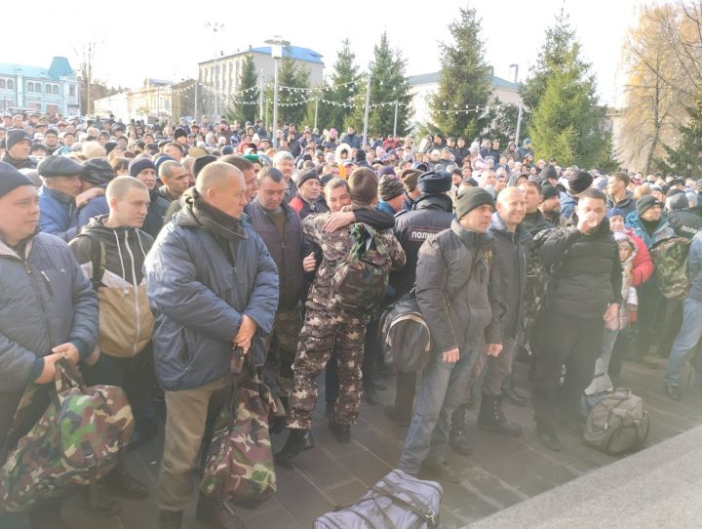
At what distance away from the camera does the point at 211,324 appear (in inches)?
102

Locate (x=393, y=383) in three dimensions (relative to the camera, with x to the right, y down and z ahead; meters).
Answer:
(0.45, 1.26, 5.33)

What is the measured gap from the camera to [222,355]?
2.75 m

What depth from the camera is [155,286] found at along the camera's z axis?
2.62 meters

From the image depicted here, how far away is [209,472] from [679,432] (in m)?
4.12

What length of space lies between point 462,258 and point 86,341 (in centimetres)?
235

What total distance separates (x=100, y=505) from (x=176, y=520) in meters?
0.55

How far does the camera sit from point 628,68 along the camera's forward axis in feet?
97.7

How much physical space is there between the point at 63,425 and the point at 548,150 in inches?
1126

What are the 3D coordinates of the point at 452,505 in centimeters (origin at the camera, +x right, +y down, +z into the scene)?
(67, 158, 329)

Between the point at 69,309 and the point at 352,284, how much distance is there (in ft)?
5.85

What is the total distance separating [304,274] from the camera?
4191 millimetres

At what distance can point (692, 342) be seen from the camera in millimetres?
5188

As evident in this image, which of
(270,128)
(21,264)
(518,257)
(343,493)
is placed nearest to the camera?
(21,264)

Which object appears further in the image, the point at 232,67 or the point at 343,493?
the point at 232,67

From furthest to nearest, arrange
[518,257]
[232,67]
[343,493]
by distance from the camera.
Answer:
[232,67] → [518,257] → [343,493]

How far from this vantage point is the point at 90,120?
22125 millimetres

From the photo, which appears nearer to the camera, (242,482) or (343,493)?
(242,482)

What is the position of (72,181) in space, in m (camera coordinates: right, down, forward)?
(-2.19, -0.66, 3.95)

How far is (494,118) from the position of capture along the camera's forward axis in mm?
30297

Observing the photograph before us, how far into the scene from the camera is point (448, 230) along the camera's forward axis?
3518mm

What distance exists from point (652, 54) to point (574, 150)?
743cm

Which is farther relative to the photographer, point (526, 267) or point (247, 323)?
point (526, 267)
